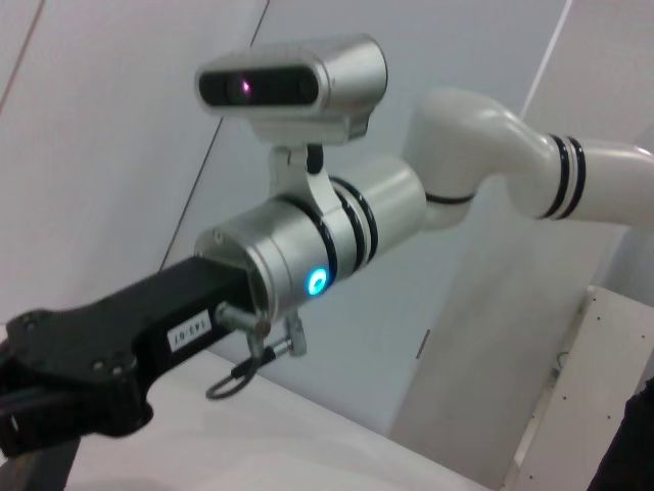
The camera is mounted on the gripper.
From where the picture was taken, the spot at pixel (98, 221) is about 74.2 cm away.
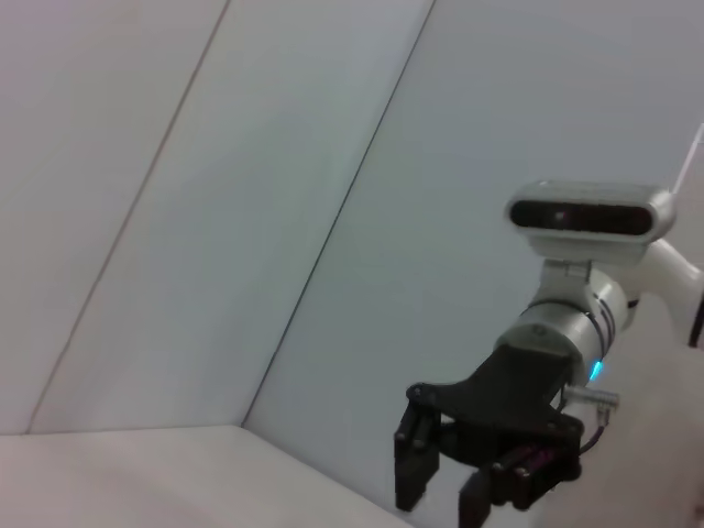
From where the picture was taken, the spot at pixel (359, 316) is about 92.6 cm away.
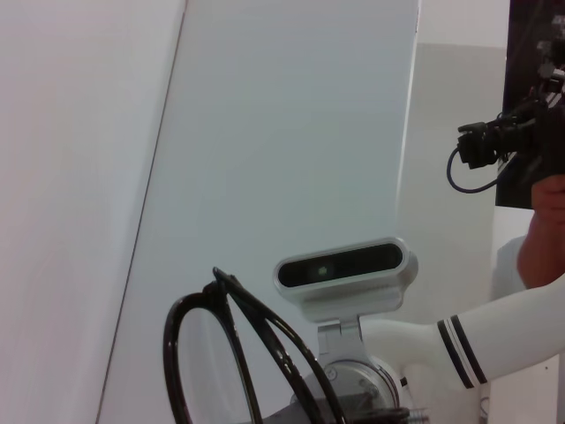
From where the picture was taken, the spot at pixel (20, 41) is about 55.7 cm away.
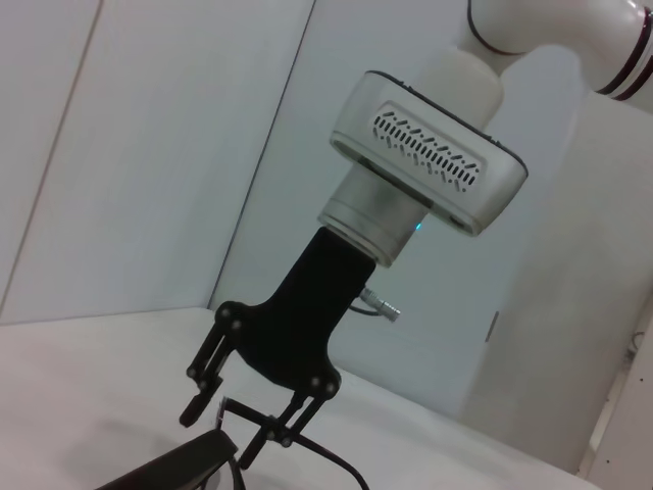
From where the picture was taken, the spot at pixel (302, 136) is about 90.8 cm away.
